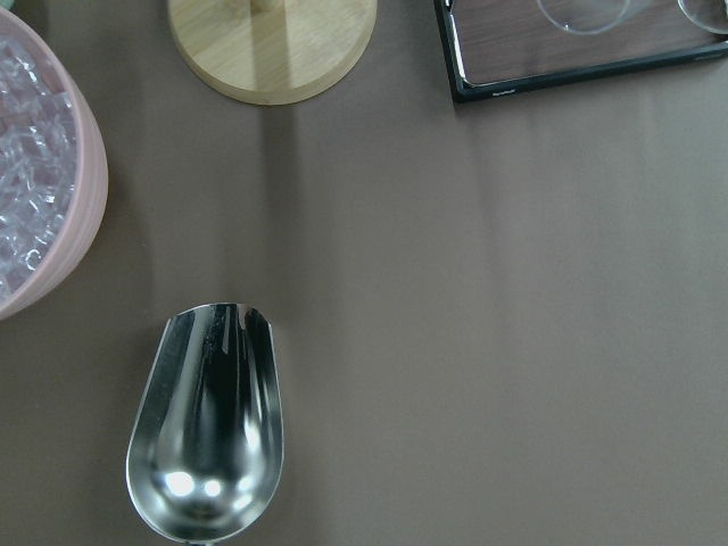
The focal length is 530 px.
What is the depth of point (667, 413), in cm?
36.9
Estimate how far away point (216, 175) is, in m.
0.384
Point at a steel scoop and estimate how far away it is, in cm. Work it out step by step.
Pixel: (206, 446)
Opposite edges: (134, 424), (281, 424)
Size in the image = 281 - 134 = 147 px
True size ≈ 9.3 cm
Depth = focal length · true size / size in the image = 530 · 9.3 / 147 = 33.5 cm
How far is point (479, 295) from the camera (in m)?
0.377
